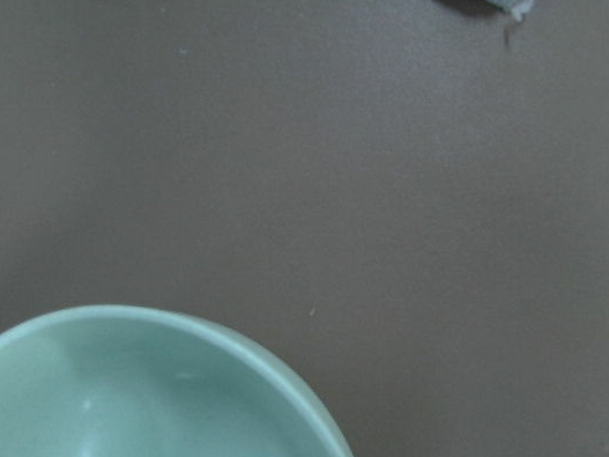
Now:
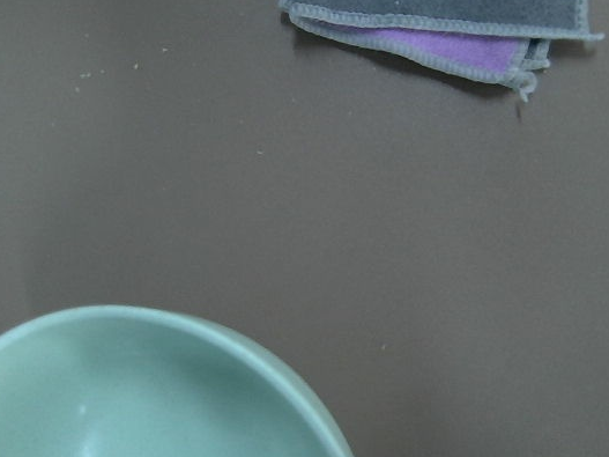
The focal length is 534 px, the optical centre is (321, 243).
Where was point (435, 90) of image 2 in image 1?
[408, 0]
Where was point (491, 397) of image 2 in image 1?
[442, 388]
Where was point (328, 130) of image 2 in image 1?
[271, 34]
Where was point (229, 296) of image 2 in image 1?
[121, 234]
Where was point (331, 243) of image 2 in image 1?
[260, 177]
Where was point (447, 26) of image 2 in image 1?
out of view
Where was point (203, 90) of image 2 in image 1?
out of view
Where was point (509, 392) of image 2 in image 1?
[463, 383]
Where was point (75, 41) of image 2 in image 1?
out of view
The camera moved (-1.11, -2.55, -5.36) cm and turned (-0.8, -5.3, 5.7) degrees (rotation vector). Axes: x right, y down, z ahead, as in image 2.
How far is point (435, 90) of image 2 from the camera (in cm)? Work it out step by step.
Same point in image 1: (408, 0)
Lens distortion: small
Corrected for the turn = (408, 0) rotated by (0.8, 5.3, -5.7) degrees = (435, -24)
Parallax in y = -24 - 90 = -114 px
Pixels from centre = -24 - 243 = -267 px
Depth = (focal length * move down - pixels from centre * move ahead) / parallax = (534 * (-2.55) - (-267) * (-5.36)) / (-114) = (-1361.7 - 1431.12) / (-114) = -2792.82 / (-114) = 24.5 cm
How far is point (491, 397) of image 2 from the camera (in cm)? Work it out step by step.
Same point in image 1: (442, 388)
Lens distortion: small
Corrected for the turn = (442, 388) rotated by (0.8, 5.3, -5.7) degrees = (509, 368)
Parallax in y = 368 - 397 = -29 px
Pixels from centre = 368 - 243 = 125 px
Depth = (focal length * move down - pixels from centre * move ahead) / parallax = (534 * (-2.55) - 125 * (-5.36)) / (-29) = (-1361.7 - (-670)) / (-29) = -691.7 / (-29) = 23.9 cm
